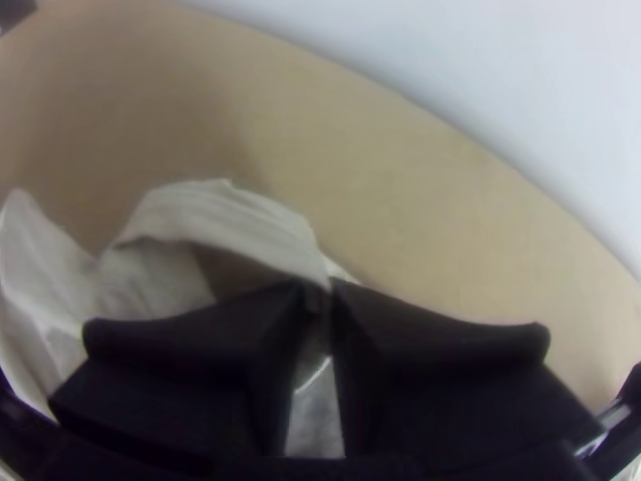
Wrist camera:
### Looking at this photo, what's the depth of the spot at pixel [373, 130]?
Roughly 0.200 m.

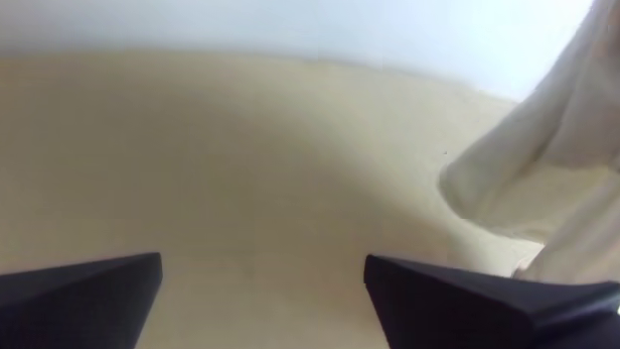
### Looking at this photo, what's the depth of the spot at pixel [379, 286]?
Roughly 0.101 m.

